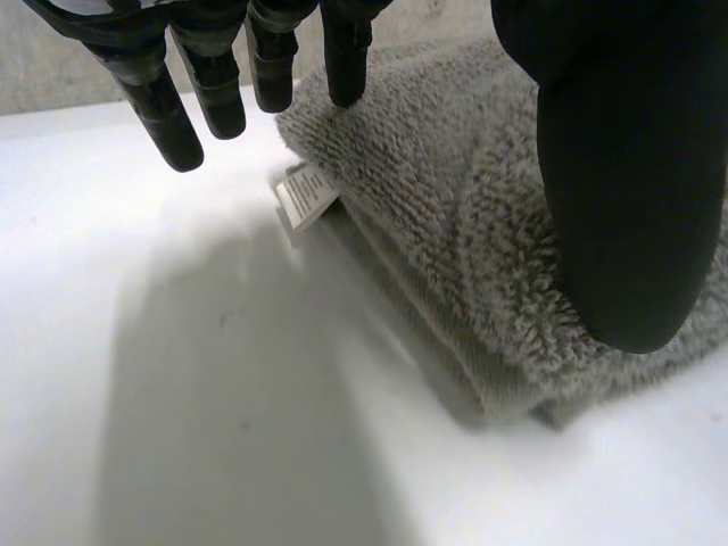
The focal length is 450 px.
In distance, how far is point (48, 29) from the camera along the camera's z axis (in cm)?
50.2

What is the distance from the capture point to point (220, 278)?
0.183 meters

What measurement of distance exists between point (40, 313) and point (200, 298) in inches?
2.49

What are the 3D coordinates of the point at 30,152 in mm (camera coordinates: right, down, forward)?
(-281, -104, 371)

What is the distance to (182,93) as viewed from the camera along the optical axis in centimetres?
57.4

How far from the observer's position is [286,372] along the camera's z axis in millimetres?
136

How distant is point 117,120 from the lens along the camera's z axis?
461 mm

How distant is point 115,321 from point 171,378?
4.4cm

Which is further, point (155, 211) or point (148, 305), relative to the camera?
point (155, 211)

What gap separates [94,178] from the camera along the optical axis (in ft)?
0.990

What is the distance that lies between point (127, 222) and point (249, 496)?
0.606ft

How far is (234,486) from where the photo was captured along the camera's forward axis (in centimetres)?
10.6

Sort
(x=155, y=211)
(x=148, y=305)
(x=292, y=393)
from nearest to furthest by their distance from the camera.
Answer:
(x=292, y=393), (x=148, y=305), (x=155, y=211)

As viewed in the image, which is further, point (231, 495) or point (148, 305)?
point (148, 305)

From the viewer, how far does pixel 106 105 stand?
1.764ft

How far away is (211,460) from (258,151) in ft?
0.845

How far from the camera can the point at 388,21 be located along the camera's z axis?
24.54 inches

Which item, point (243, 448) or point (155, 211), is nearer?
point (243, 448)

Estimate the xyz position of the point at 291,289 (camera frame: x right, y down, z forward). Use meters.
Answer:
(-0.028, 0.005, 0.172)

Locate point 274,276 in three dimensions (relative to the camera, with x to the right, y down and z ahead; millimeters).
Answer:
(-36, 0, 180)

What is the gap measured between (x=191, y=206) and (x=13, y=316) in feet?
0.334

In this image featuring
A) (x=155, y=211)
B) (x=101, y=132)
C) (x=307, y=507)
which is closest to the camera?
(x=307, y=507)

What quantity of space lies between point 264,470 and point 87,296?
0.395 ft
